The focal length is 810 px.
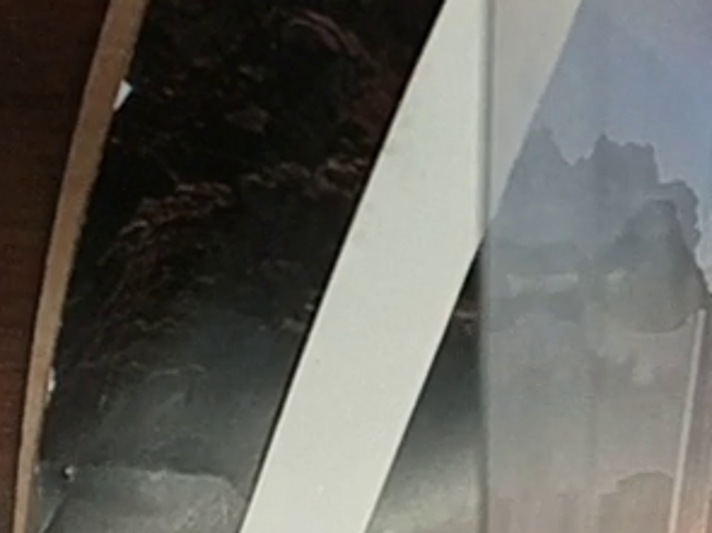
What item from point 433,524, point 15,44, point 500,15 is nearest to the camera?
point 15,44

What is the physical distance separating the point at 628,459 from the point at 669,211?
6.0 centimetres

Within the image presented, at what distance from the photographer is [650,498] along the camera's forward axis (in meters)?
0.186

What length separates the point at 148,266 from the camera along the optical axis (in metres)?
0.141

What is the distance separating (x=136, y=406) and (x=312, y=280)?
4.0cm

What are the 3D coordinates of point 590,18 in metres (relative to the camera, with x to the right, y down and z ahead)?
(0.046, -0.050, 0.151)

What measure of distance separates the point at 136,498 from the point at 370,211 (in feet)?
0.234

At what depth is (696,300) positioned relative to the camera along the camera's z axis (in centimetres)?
17.5

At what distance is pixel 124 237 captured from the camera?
13.8 centimetres

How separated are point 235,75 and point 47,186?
38mm

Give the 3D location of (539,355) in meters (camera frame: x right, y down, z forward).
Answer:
(0.038, 0.019, 0.166)

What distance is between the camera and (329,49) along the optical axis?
0.140m

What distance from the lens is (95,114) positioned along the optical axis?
0.434ft

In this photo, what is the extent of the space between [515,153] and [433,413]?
55 millimetres

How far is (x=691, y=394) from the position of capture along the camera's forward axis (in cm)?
18.2

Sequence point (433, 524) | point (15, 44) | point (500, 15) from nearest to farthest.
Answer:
point (15, 44)
point (500, 15)
point (433, 524)

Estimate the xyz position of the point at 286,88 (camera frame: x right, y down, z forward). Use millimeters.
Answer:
(-13, -31, 140)

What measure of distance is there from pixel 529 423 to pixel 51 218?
0.341ft

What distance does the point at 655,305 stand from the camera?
0.172m

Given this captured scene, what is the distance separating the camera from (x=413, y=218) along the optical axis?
0.152 meters

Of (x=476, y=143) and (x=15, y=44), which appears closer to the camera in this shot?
(x=15, y=44)

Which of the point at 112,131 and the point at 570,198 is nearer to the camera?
the point at 112,131

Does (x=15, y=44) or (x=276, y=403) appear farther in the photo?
(x=276, y=403)
